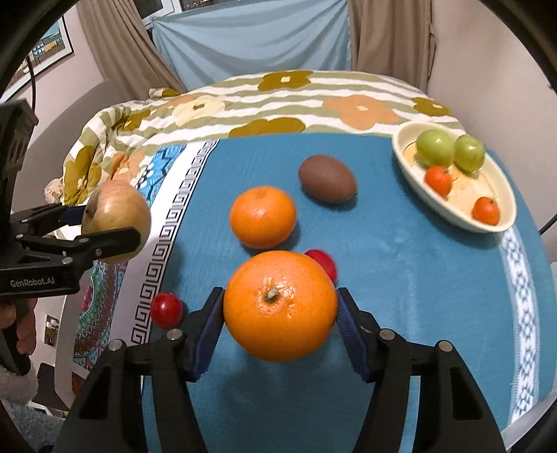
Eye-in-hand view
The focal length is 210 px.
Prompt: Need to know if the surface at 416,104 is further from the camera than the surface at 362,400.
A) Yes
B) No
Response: A)

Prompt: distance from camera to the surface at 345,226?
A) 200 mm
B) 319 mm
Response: A)

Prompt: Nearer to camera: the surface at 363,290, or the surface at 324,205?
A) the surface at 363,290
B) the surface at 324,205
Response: A)

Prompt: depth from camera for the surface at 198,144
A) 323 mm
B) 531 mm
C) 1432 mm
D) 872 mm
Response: A)

